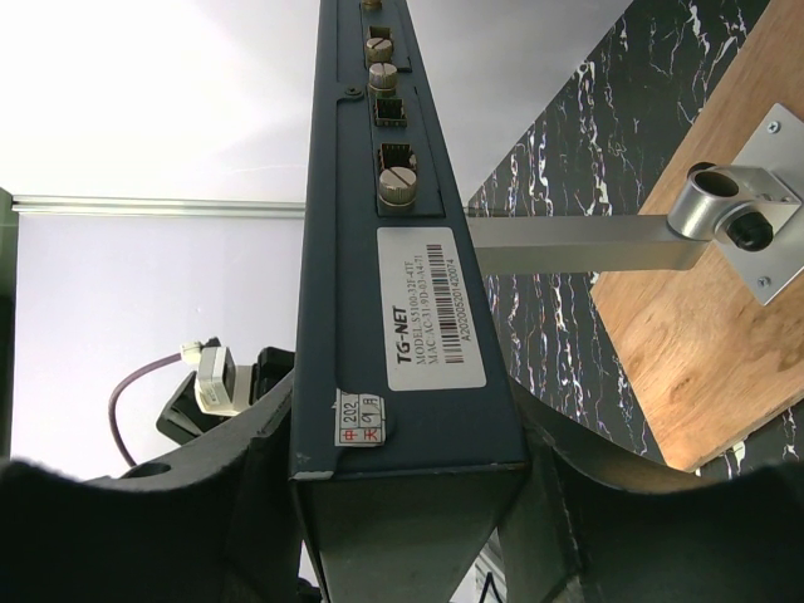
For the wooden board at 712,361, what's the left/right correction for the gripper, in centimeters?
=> Right: 25 cm.
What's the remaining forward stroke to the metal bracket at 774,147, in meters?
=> 0.22 m.
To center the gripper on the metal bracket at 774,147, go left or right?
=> Right.
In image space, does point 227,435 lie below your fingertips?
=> Yes.
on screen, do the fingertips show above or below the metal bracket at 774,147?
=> Below.
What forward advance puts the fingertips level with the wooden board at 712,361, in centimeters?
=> 14 cm.
